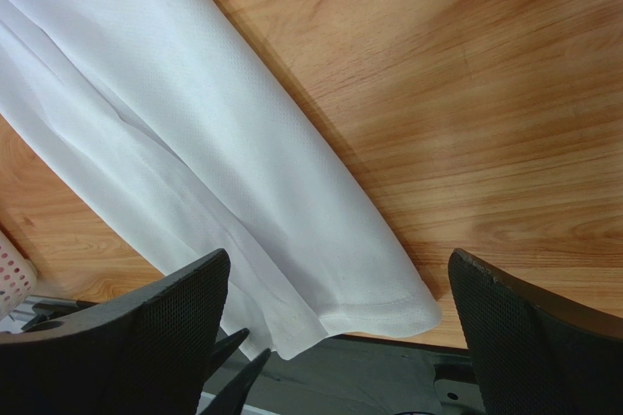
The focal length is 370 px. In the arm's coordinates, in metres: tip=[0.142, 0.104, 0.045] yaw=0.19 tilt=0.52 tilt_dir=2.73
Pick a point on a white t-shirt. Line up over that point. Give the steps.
White t-shirt: at (130, 85)
Going straight down, the gripper lands at: (368, 211)
Offset right in the image ≈ -0.134 m
Offset up in the image ≈ 0.043 m
Image right, in the arm's axes = (cos(yaw), sin(yaw)) = (cos(0.19), sin(0.19)) = (0.982, 0.189)
Image up, in the arm's axes = (-sin(yaw), cos(yaw)) = (-0.189, 0.982)
Move = offset right × image right + offset up × image up = -0.134 × (0.982, 0.189) + 0.043 × (-0.189, 0.982) = (-0.140, 0.017) m
Goal = tip + move = (0.142, 0.104) + (-0.140, 0.017) = (0.002, 0.121) m
Distance to move = √((-0.140)² + 0.017²) = 0.141 m
Already lined up (within 0.02 m)? 0.141 ≥ 0.02, so no
